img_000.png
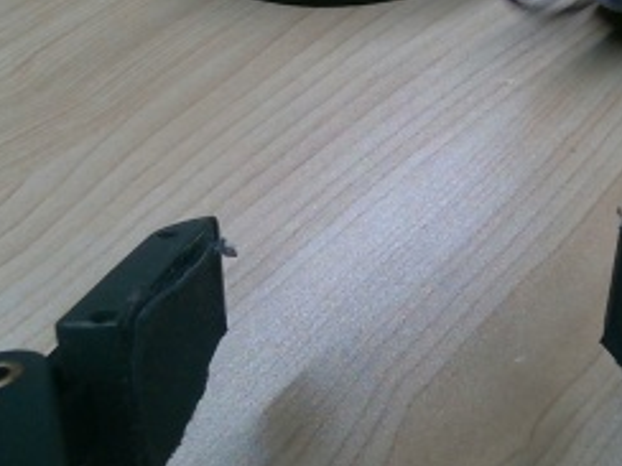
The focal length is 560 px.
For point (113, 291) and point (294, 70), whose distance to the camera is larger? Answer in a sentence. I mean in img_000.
My answer is point (294, 70).
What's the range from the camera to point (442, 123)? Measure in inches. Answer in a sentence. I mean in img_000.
The depth is 6.1 in.
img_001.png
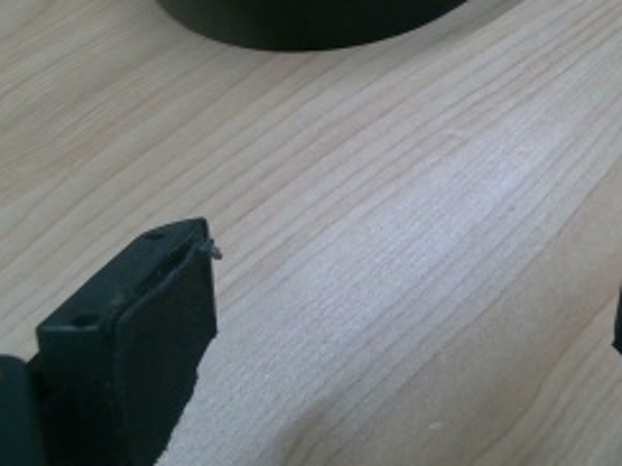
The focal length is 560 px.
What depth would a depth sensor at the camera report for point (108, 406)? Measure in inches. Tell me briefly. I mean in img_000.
Maybe 2.8 in.
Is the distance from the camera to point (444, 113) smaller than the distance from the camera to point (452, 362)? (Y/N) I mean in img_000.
N
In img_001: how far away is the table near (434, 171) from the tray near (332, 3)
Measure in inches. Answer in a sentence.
That's roughly 2.6 in.
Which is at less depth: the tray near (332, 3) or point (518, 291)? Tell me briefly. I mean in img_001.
Point (518, 291), I think.
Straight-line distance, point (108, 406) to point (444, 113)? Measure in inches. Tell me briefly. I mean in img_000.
4.7 in
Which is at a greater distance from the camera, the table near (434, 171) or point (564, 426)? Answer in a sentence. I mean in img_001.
The table near (434, 171) is the more distant one.
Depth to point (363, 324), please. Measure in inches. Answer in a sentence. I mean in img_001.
It's about 5.3 in away.
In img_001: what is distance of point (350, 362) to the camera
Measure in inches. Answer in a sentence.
It's roughly 5.1 in from the lens.
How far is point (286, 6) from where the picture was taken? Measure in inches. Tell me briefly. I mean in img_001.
Estimated at 7.1 in.
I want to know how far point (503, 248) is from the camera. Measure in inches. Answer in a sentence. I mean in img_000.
Its depth is about 5.2 in.
